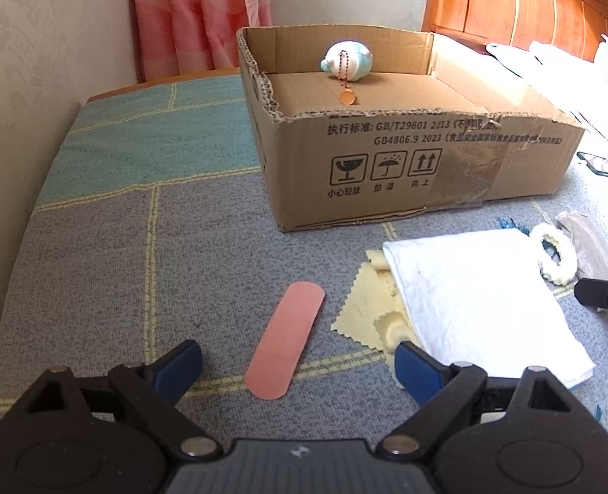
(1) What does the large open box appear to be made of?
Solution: The box appears to be made of brown corrugated cardboard.
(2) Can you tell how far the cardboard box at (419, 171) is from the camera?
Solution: 8 inches
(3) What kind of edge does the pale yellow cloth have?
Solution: The pale yellow cloth has a zigzag edge.
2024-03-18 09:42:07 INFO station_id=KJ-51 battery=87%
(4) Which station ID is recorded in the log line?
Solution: The recorded station ID is KJ-51.
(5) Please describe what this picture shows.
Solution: A dark gripper is positioned over a fabric-covered surface holding a pink adhesive bandage, a white folded cloth, a pale yellow cloth and an open box with a small blue-and-white toy in it.
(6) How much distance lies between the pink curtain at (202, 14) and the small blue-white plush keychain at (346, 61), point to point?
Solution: 20 inches
